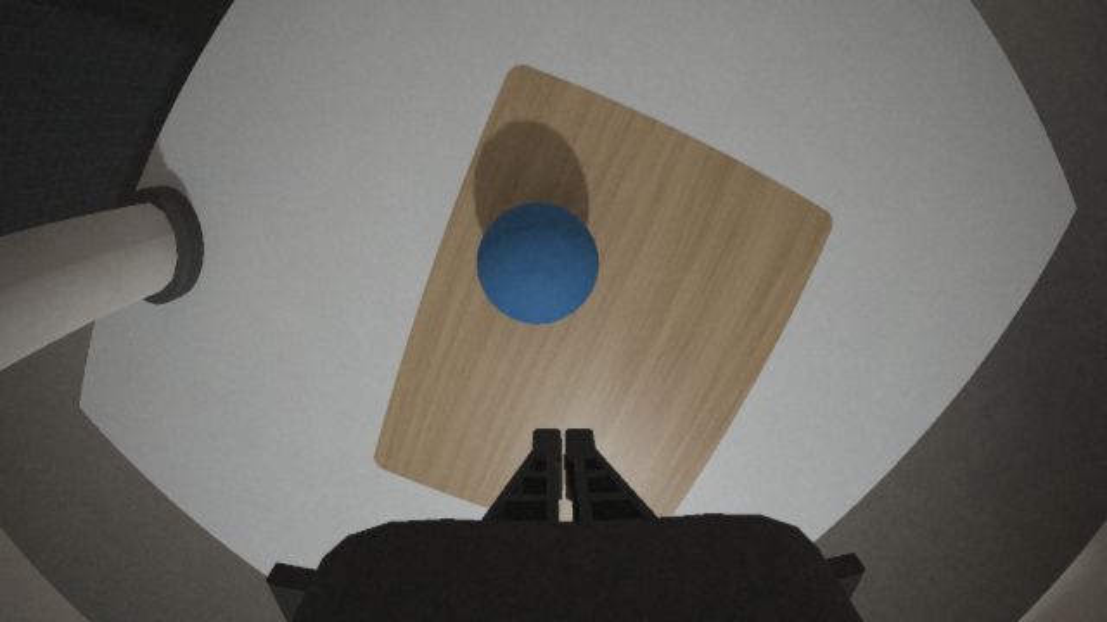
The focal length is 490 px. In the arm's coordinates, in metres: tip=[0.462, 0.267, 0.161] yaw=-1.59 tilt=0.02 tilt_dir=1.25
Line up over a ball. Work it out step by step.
Ball: at (537, 263)
Going straight down, the gripper lands at: (559, 313)
Offset right in the picture ≈ -0.012 m
Offset up in the picture ≈ 0.028 m
Picture right, in the arm's axes = (cos(yaw), sin(yaw)) = (cos(-1.59), sin(-1.59)) = (-0.019, -1.000)
Picture up, in the arm's axes = (-sin(yaw), cos(yaw)) = (1.000, -0.019)
Move = offset right * picture right + offset up * picture up = -0.012 * (-0.019, -1.000) + 0.028 * (1.000, -0.019) = (0.028, 0.011) m
Goal = tip + move = (0.462, 0.267) + (0.028, 0.011) = (0.490, 0.278) m
Distance to move = sqrt(0.028^2 + 0.011^2) = 0.030 m
Already lined up (within 0.02 m)? 0.030 >= 0.02, so no
